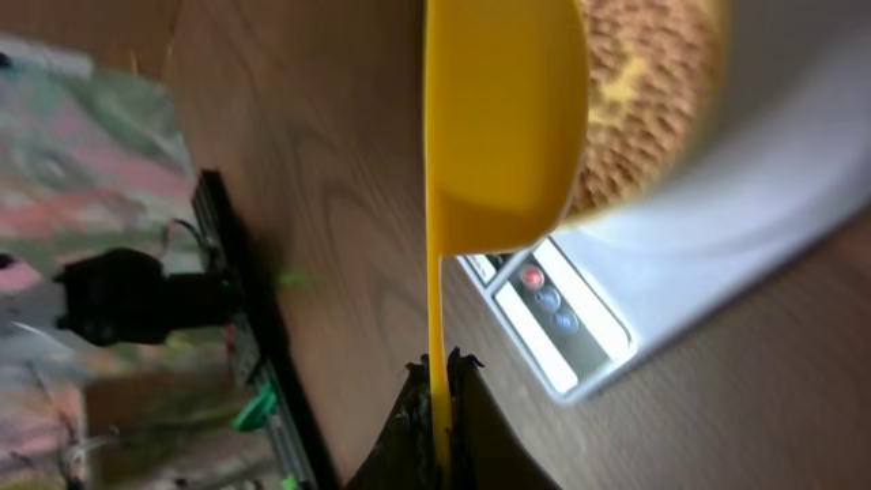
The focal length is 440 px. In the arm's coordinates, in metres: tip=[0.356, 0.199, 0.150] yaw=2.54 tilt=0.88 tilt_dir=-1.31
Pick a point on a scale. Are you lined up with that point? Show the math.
Scale: pixel (594, 294)
Going straight down, the gripper lands at: (643, 346)
Error right in the image: about -0.022 m
Error up in the image: about 0.023 m
Image right, in the arm's axes = (cos(yaw), sin(yaw)) = (cos(2.54), sin(2.54)) = (-0.824, 0.566)
Image up, in the arm's axes = (-sin(yaw), cos(yaw)) = (-0.566, -0.824)
Move = error right * image right + error up * image up = -0.022 * (-0.824, 0.566) + 0.023 * (-0.566, -0.824) = (0.005, -0.031) m
Goal = tip + move = (0.356, 0.199) + (0.005, -0.031) = (0.361, 0.168) m
Distance to move = sqrt(0.005^2 + (-0.031)^2) = 0.031 m
Lined up (within 0.02 m)? 0.031 >= 0.02, so no
